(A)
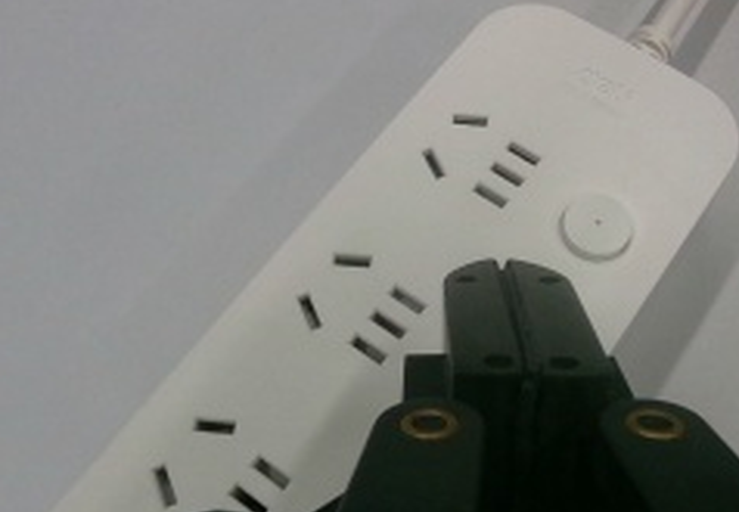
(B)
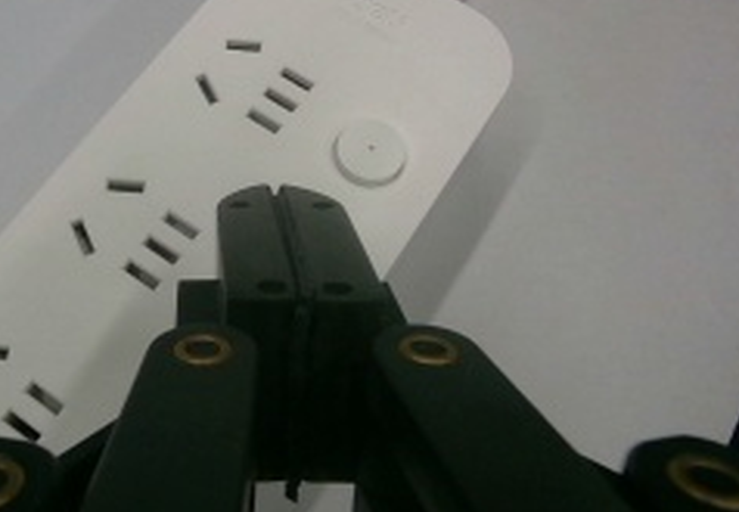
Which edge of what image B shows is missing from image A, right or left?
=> right
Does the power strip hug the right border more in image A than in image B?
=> yes
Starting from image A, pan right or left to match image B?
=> right
